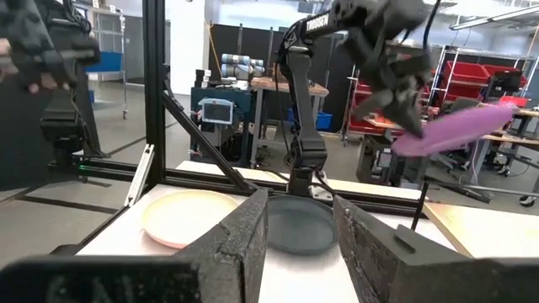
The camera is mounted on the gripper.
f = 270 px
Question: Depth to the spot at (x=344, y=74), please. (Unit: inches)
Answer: 152.0 inches

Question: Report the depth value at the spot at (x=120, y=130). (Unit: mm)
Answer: 3478 millimetres

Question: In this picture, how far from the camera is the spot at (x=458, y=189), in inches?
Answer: 107.8 inches

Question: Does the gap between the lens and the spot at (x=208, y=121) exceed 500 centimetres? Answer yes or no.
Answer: no

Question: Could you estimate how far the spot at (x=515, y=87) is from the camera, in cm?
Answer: 324.7 centimetres

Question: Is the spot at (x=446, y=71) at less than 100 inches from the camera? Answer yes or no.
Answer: no

